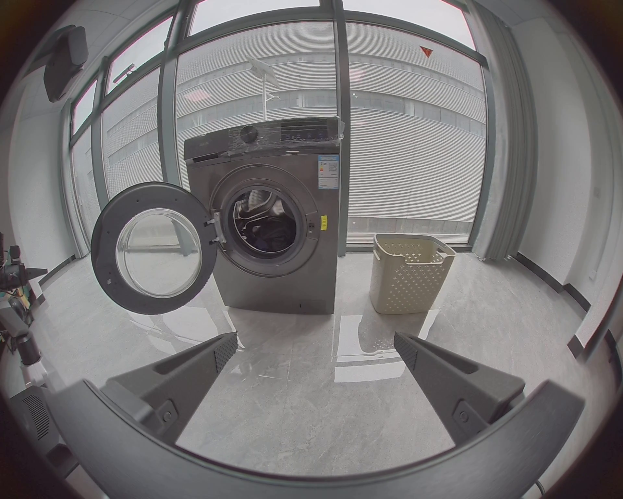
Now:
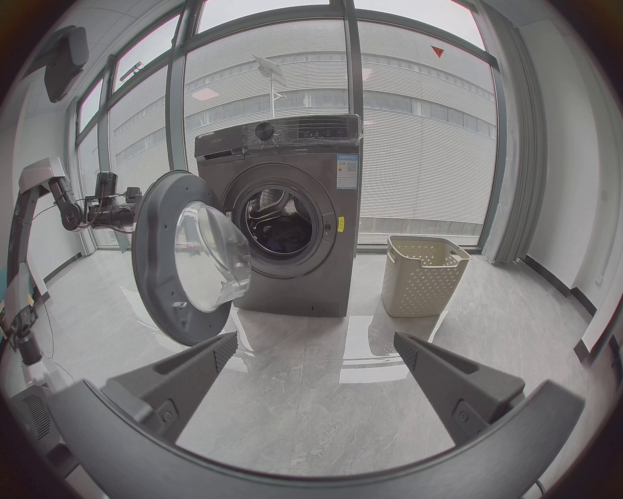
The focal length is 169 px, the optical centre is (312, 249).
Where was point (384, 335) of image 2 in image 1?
[371, 331]
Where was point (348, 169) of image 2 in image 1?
[329, 169]
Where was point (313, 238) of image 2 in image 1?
[298, 237]
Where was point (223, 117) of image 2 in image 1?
[214, 119]
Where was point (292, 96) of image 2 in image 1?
[286, 97]
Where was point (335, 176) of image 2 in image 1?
[316, 177]
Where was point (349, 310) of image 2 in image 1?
[336, 307]
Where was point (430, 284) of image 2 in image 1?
[416, 281]
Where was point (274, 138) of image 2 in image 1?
[258, 141]
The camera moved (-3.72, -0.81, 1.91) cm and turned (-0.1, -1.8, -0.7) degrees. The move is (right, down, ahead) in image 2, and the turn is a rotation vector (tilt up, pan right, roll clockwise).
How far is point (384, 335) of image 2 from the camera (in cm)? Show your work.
In image 1: (371, 331)
Lens distortion: too large to triangulate
Estimated depth ≈ 68.3 cm
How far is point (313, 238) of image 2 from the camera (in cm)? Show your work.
In image 1: (298, 237)
Lens distortion: small
Corrected for the turn = (298, 237) rotated by (0.1, 1.8, 0.7) degrees = (303, 237)
Disparity in x = 303 - 313 = -10 px
Pixels from centre = 303 - 312 = -9 px
Depth = (focal length × move right - pixels from centre × move ahead) / disparity = (169 × (-3.72) - (-9) × 1.91) / (-10) = (-628.68 - (-17.19)) / (-10) = -611.49 / (-10) = 61.1 cm
